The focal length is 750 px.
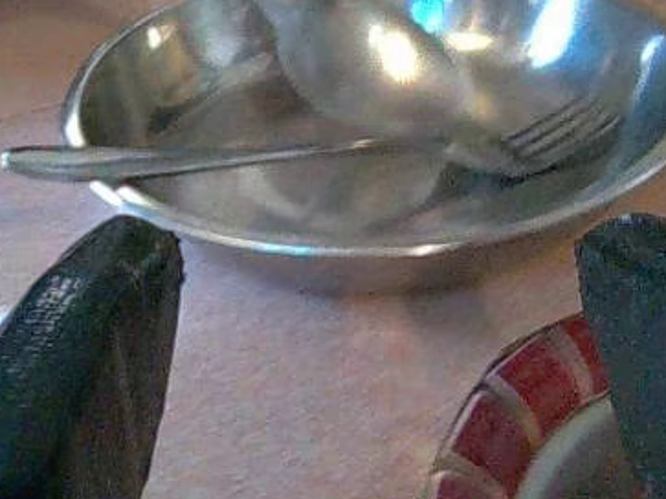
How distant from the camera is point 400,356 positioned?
0.550 feet

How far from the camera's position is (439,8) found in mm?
254

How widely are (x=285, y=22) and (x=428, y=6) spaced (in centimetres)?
5.1

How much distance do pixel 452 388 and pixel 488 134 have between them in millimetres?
96

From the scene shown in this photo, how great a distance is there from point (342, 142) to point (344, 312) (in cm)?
7.0

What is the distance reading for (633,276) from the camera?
8.5cm

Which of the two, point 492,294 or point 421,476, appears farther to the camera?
point 492,294

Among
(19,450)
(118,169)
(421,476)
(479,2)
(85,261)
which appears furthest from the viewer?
(479,2)

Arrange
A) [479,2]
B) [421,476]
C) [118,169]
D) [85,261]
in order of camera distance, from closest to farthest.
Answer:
1. [85,261]
2. [421,476]
3. [118,169]
4. [479,2]

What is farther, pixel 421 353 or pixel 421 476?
pixel 421 353

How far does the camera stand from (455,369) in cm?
16.4

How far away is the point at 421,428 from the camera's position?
15.2cm

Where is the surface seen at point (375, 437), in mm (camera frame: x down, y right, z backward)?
(38, 8, -151)

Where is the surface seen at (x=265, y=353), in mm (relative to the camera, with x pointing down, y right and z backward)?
(24, -16, -171)

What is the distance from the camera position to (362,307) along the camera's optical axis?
0.181 metres

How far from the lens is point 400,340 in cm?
17.1

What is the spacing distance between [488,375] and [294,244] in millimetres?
51

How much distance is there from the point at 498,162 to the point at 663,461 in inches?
5.58

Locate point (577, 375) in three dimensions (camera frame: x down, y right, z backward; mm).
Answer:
(27, 53, -164)

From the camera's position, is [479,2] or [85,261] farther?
[479,2]

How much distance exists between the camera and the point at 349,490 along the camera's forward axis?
143 mm

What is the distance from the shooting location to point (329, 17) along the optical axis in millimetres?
248
